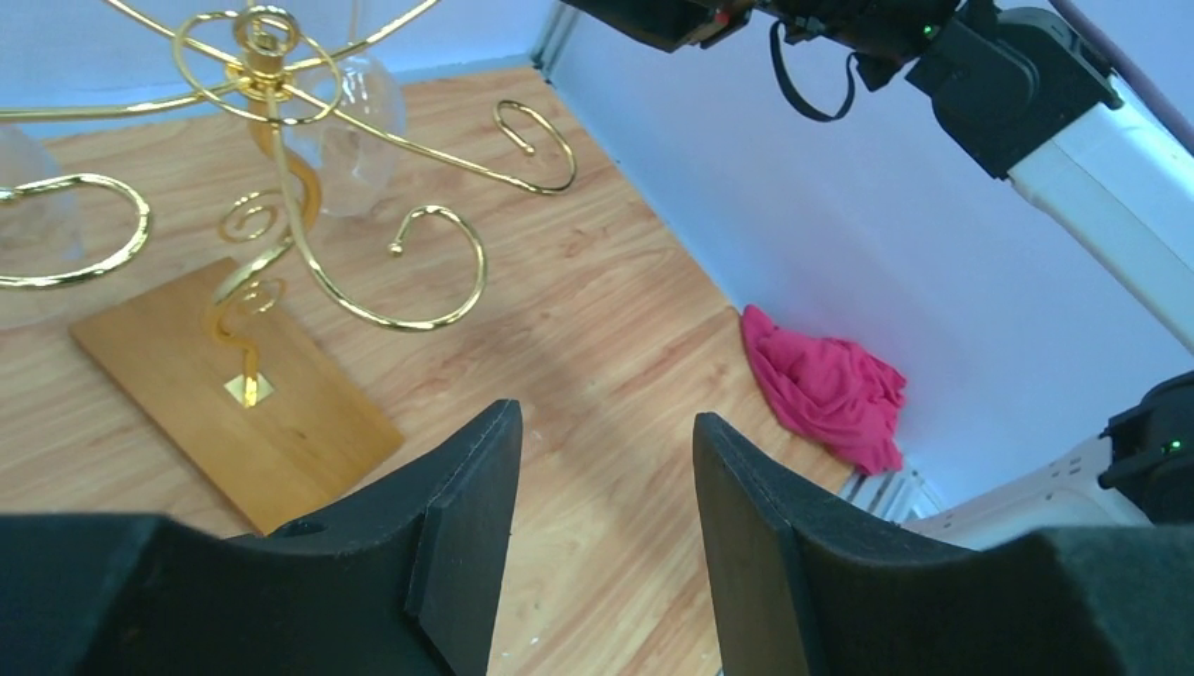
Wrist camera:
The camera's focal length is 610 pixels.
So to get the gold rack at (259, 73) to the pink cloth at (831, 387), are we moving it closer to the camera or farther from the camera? Farther.
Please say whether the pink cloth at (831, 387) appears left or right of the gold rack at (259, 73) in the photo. Right.
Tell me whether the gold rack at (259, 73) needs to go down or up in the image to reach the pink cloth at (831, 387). Down.
